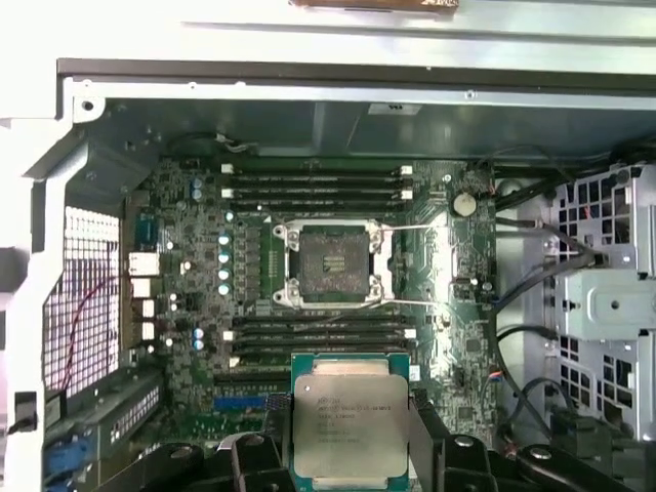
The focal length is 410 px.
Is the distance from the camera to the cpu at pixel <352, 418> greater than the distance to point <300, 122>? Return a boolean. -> False
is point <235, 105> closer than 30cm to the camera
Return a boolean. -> True
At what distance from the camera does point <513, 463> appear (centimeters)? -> Around 10.8cm.
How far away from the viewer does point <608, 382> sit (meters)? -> Around 0.310m.
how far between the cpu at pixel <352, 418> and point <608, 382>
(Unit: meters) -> Around 0.266m.
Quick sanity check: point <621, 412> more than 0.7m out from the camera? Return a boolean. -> False
